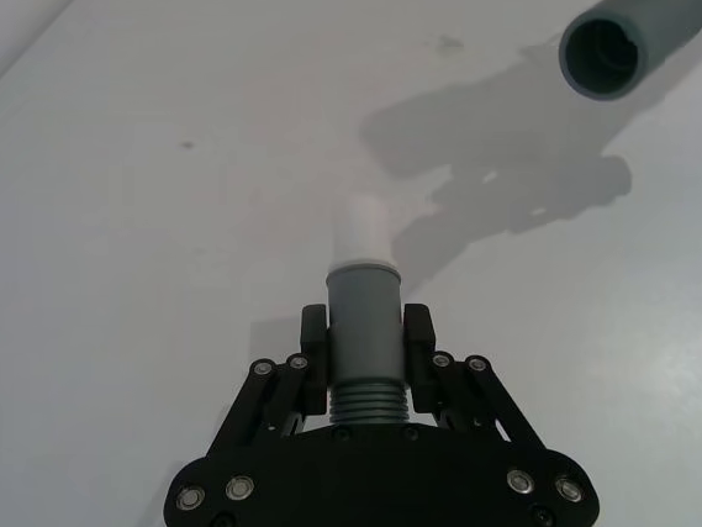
* **deeper object, the point at x=172, y=6 vs the point at x=70, y=484:** the point at x=172, y=6
* **closest between the point at x=417, y=505 and the point at x=15, y=348:** the point at x=417, y=505
* **the point at x=70, y=484 → the point at x=15, y=348 length:** 78 millimeters
* **depth at the point at x=237, y=54:** 361 millimeters
* **distance from the point at x=172, y=6 to the point at x=112, y=151:** 153 millimeters
